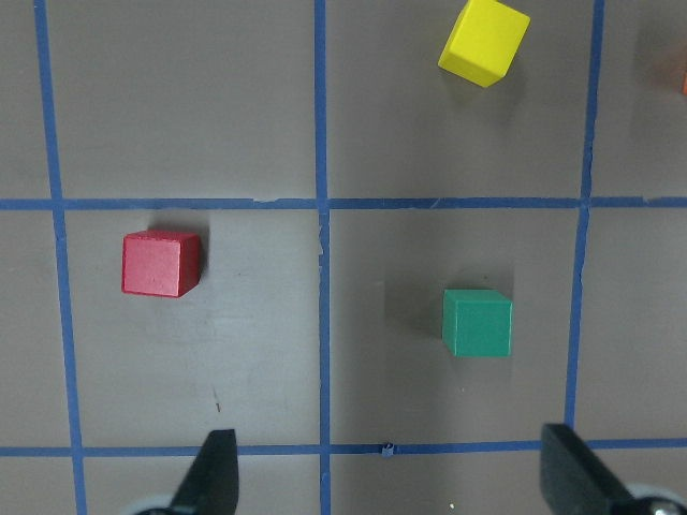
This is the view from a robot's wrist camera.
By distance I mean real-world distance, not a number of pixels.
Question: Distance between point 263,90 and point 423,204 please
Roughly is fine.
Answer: 18 cm

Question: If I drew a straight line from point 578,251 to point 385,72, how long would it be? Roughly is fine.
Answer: 24 cm

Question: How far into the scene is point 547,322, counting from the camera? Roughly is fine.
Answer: 47 cm

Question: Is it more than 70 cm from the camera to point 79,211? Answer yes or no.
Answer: no

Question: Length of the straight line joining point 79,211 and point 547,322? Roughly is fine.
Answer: 45 cm

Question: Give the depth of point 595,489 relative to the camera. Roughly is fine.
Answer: 11 cm

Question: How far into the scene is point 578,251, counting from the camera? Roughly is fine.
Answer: 47 cm

